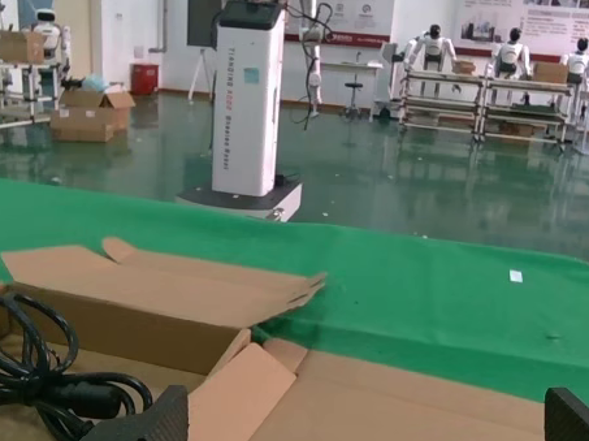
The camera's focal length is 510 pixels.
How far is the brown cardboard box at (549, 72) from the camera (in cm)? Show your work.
True size ≈ 34.2 cm
Opposite edges: (535, 71), (567, 74)
Size in the image = √((567 - 535)² + (74 - 71)²) = 32 px
Depth = focal length × true size / size in the image = 510 × 34.2 / 32 = 545.1 cm
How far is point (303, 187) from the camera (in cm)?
375.2
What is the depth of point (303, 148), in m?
4.88
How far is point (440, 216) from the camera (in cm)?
340.4
